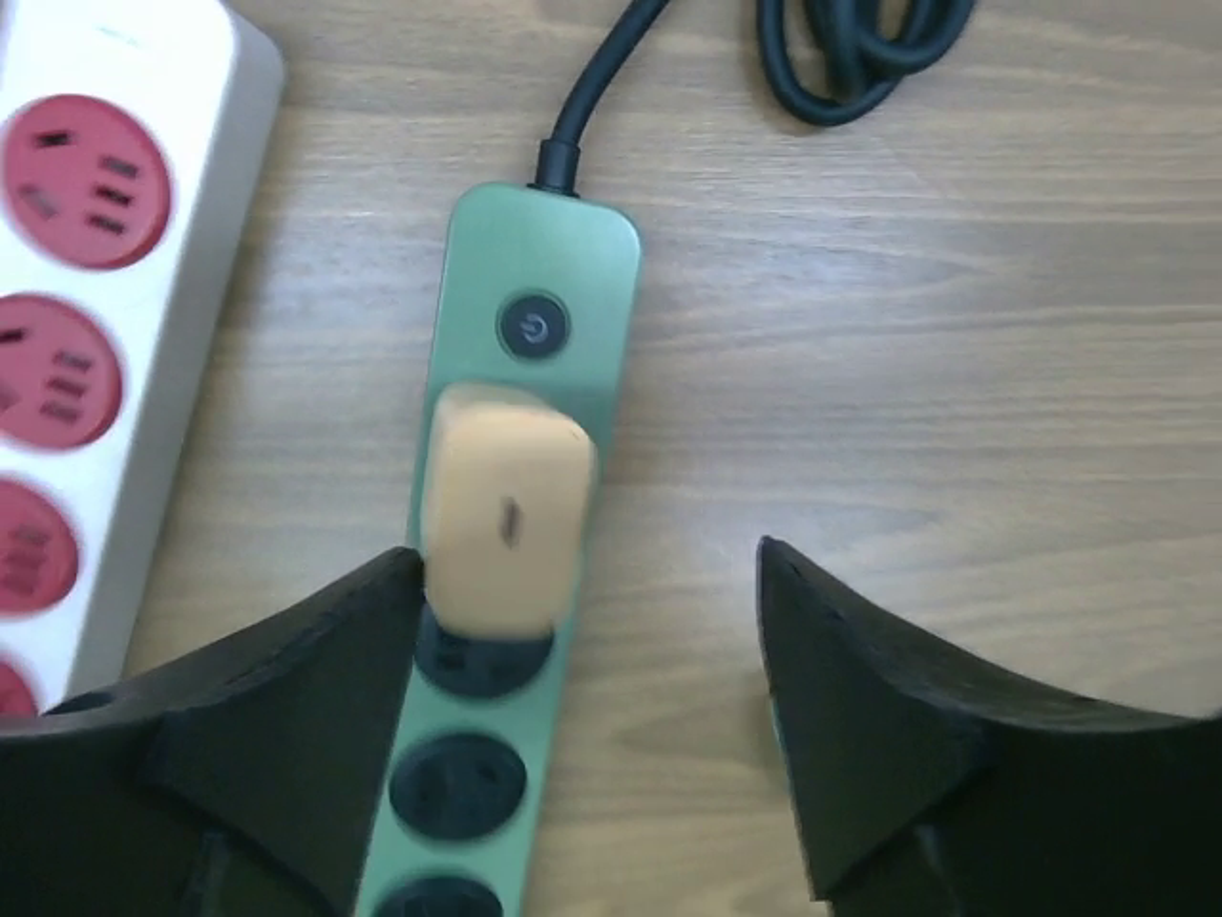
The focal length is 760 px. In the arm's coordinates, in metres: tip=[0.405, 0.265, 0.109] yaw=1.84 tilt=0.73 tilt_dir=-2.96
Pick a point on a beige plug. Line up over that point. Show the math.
Beige plug: at (501, 512)
Going straight down, the gripper lands at: (588, 561)
Gap right in the image ≈ -0.016 m
Gap up in the image ≈ 0.012 m
Image right, in the arm's axes = (cos(yaw), sin(yaw)) = (cos(1.84), sin(1.84)) = (-0.266, 0.964)
Image up, in the arm's axes = (-sin(yaw), cos(yaw)) = (-0.964, -0.266)
Move = gap right × image right + gap up × image up = -0.016 × (-0.266, 0.964) + 0.012 × (-0.964, -0.266) = (-0.007, -0.019) m
Target = tip + move = (0.405, 0.265) + (-0.007, -0.019) = (0.398, 0.246) m
Length of the move = √((-0.007)² + (-0.019)²) = 0.02025 m
Already lined up (within 0.02 m)? 0.02025 ≥ 0.02, so no
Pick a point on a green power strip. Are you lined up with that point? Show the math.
Green power strip: at (537, 268)
Going straight down, the gripper lands at: (588, 561)
Gap right in the image ≈ -0.009 m
Gap up in the image ≈ 0.060 m
Image right, in the arm's axes = (cos(yaw), sin(yaw)) = (cos(1.84), sin(1.84)) = (-0.266, 0.964)
Image up, in the arm's axes = (-sin(yaw), cos(yaw)) = (-0.964, -0.266)
Move = gap right × image right + gap up × image up = -0.009 × (-0.266, 0.964) + 0.060 × (-0.964, -0.266) = (-0.055, -0.025) m
Target = tip + move = (0.405, 0.265) + (-0.055, -0.025) = (0.350, 0.240) m
Length of the move = √((-0.055)² + (-0.025)²) = 0.060 m
Lined up (within 0.02 m)? 0.060 ≥ 0.02, so no
